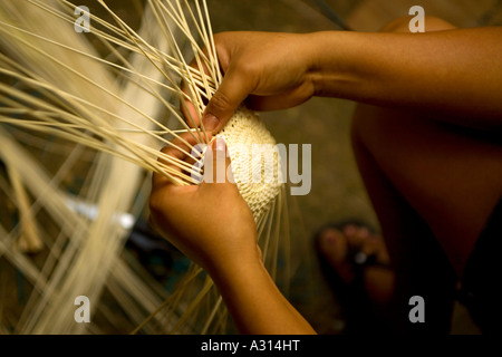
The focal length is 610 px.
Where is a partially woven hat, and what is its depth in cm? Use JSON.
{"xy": [253, 160], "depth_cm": 55.5}
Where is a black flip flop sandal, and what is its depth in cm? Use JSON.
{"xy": [354, 288], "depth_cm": 88.5}
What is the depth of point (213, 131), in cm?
55.1
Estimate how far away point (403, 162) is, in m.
0.64
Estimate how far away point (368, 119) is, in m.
0.69
